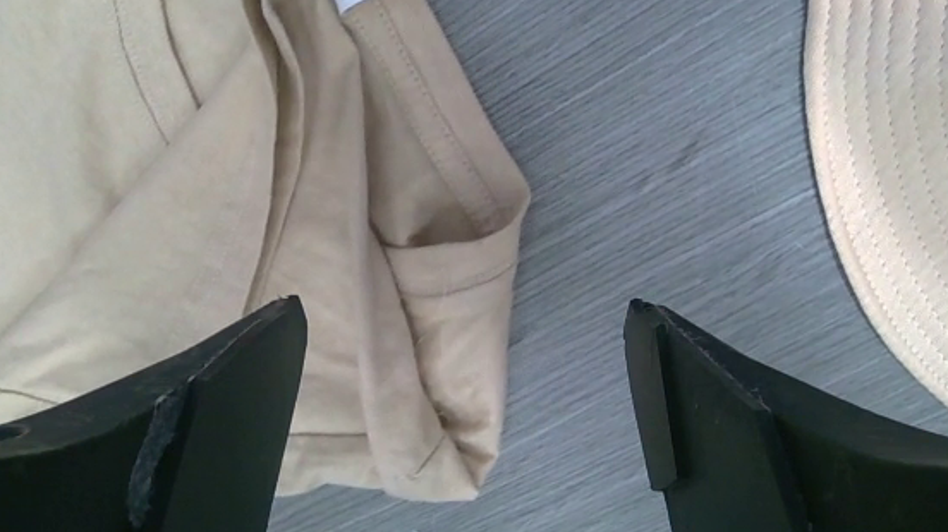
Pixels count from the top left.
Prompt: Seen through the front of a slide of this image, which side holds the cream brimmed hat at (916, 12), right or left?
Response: right

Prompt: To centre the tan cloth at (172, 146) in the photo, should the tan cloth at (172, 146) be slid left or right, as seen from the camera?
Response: right

